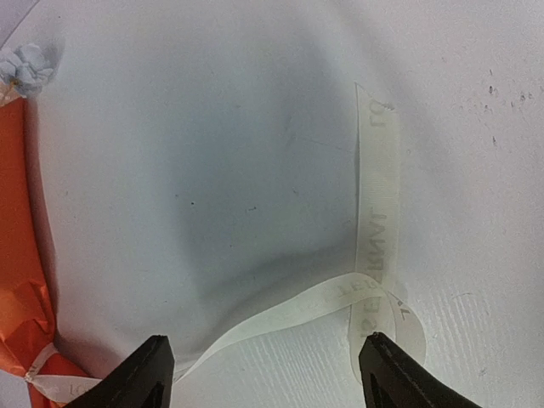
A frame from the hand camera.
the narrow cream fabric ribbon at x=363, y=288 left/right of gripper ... right
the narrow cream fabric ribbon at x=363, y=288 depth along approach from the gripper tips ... 58 mm
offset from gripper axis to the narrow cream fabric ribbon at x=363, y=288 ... 54 mm right and 26 mm down
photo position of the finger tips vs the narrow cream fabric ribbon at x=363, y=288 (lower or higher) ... lower
